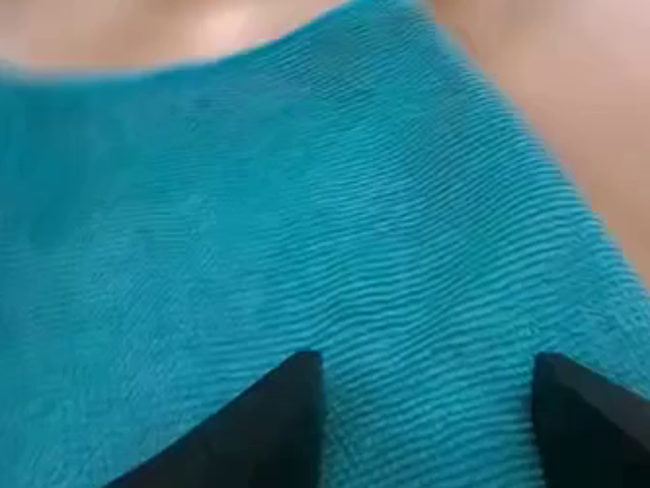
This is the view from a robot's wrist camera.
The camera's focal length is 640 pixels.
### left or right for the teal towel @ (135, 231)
left

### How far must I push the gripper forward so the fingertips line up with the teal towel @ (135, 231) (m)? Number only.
0.041

